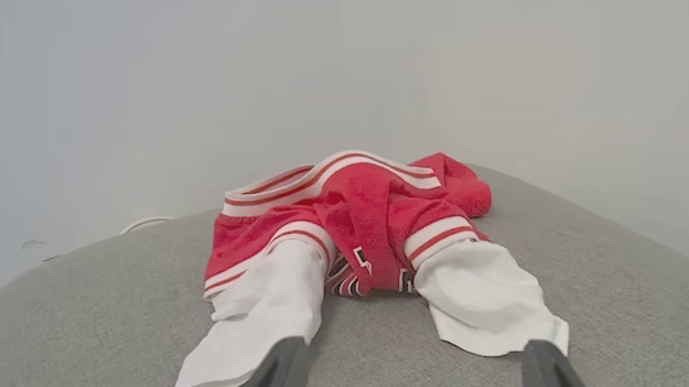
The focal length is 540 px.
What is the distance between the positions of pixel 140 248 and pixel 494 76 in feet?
1.71

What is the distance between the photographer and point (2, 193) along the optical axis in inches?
39.13

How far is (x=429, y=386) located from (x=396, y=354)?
0.105 ft

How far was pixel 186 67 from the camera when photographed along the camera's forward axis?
0.91 meters

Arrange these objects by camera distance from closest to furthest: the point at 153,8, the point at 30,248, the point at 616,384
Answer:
the point at 616,384 → the point at 153,8 → the point at 30,248

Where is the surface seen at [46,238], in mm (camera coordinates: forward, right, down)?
(1044, -534, 85)

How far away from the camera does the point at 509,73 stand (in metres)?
0.74

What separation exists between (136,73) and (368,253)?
28.29 inches

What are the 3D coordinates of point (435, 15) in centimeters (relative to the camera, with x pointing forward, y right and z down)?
(83.4, 13.7, -26.1)

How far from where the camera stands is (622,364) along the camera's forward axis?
11.12 inches

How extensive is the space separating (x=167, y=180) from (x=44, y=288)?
594 millimetres

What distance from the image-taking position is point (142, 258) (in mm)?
446

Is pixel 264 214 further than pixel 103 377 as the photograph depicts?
Yes

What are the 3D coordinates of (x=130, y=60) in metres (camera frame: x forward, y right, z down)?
(0.910, -0.326, -0.201)

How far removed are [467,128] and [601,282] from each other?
0.49 m

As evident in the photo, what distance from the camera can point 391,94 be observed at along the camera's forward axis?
865 mm

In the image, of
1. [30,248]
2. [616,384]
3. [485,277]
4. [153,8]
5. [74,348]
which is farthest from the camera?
[30,248]

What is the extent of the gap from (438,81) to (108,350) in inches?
25.47

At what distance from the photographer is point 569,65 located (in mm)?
652

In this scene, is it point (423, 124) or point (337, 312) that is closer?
point (337, 312)

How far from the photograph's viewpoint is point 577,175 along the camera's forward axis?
670 mm

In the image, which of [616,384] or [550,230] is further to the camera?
[550,230]

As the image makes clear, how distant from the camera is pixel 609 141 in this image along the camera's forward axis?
0.62 metres
